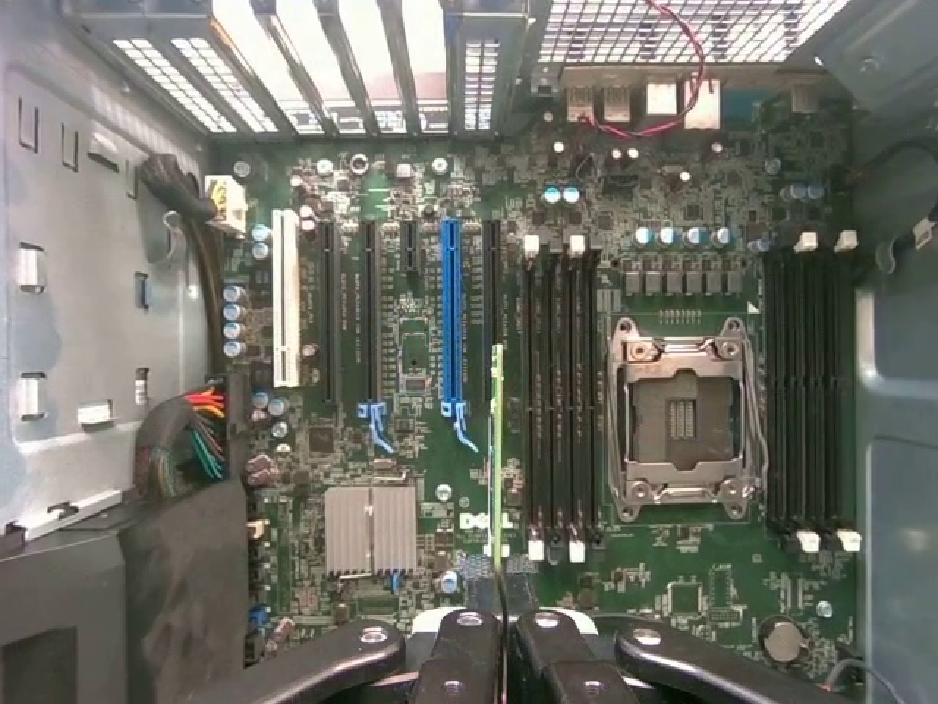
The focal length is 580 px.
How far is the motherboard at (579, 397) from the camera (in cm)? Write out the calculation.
Actual span: about 30.0 cm
Edges: (253, 412), (847, 386)
Span in pixels = sqrt((847 - 253)^2 + (412 - 386)^2) = 595 px
Distance from the camera = focal length * actual span / span in pixels = 580 * 30.0 / 595 = 29.2 cm
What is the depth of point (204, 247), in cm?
27.7
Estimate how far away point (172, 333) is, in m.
0.25
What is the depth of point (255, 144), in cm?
29.0
